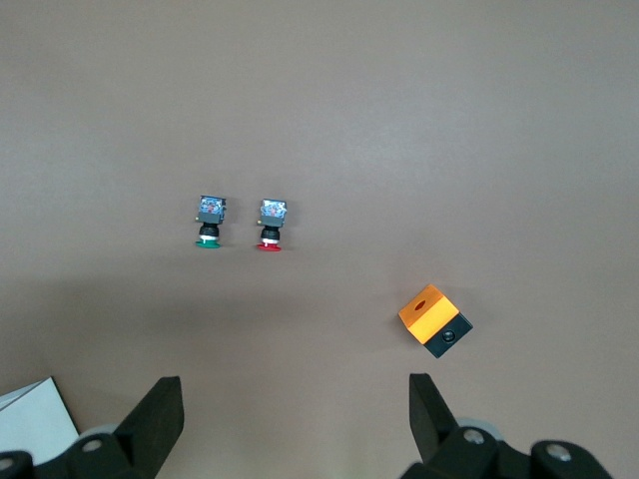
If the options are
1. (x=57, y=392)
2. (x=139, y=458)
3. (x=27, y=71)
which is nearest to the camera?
(x=139, y=458)

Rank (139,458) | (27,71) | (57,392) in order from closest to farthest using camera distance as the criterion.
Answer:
(139,458) → (27,71) → (57,392)

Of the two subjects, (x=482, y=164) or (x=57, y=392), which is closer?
(x=482, y=164)

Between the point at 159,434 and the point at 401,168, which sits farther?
the point at 401,168

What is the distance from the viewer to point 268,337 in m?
0.64

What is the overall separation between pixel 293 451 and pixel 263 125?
55.4 centimetres

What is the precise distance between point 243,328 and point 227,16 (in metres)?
0.48

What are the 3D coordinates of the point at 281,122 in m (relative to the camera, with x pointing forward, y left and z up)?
(0.591, 0.063, 0.182)

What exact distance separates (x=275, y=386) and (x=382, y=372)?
18.4cm

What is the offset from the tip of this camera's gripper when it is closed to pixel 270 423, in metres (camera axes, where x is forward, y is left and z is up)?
(0.501, 0.079, -0.256)

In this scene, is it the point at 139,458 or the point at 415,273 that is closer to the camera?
the point at 139,458

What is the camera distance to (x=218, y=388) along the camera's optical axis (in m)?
0.66

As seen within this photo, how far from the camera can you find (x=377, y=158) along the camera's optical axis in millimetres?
599

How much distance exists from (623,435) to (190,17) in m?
0.99

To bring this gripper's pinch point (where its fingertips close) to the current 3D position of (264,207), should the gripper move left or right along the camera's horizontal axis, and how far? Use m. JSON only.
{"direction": "left", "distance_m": 0.077}

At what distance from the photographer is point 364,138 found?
595 mm

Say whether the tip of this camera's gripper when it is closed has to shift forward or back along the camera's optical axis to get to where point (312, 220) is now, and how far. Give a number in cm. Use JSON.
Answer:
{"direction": "forward", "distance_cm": 44.9}

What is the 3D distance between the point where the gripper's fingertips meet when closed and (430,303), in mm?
442

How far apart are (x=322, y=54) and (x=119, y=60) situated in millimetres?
308

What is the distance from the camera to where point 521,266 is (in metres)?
0.62

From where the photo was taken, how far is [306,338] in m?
0.64

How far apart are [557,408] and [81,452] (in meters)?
0.77

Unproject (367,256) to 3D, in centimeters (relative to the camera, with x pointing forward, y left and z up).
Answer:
(62.1, -7.4, -2.5)

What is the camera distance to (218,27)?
571 millimetres

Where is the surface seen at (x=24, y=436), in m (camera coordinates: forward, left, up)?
(0.562, 0.436, -0.287)

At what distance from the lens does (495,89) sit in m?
0.58

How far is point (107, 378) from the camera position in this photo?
651mm
